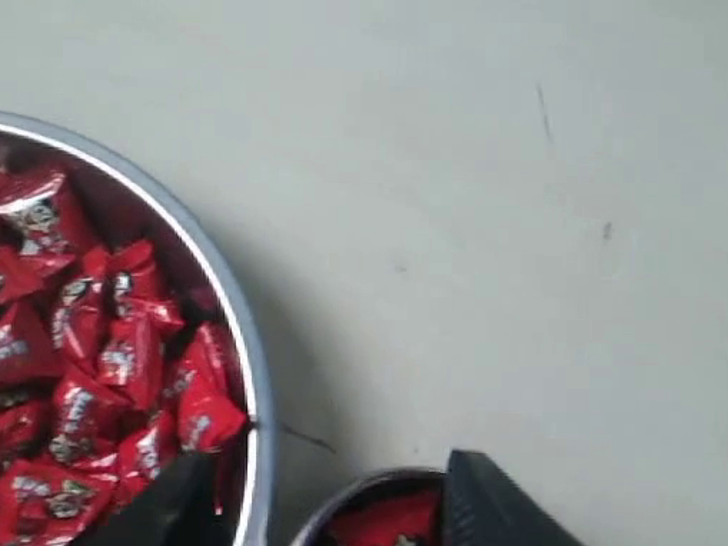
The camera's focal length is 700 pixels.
Operator: Is the steel bowl at (126,200) farther than 0.3 m from the gripper's fingertips by straight-line distance? Answer in JSON.
Robot: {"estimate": false}
Operator: Hey, can you tell whether the gripper is left or right of the red candy at (37,203) in this picture? Answer in JSON.
Robot: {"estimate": "right"}
Operator: Would the fingertips move past the red candy at (37,203) with the gripper advancing 0.2 m? Answer in JSON.
Robot: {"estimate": true}
